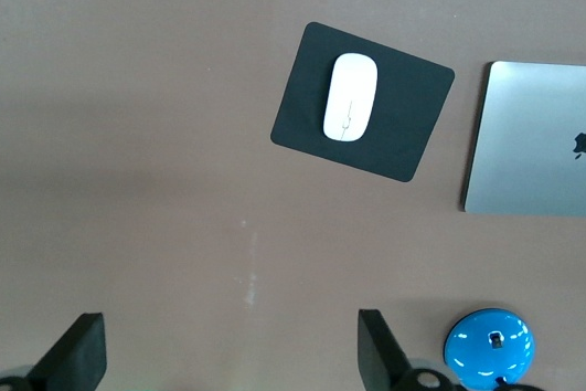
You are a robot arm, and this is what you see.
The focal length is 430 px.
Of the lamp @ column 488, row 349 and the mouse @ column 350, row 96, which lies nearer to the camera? The mouse.
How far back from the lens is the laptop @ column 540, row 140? Roughly 22.8 inches.
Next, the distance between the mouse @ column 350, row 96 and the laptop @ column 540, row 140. Roughly 10.9 inches.
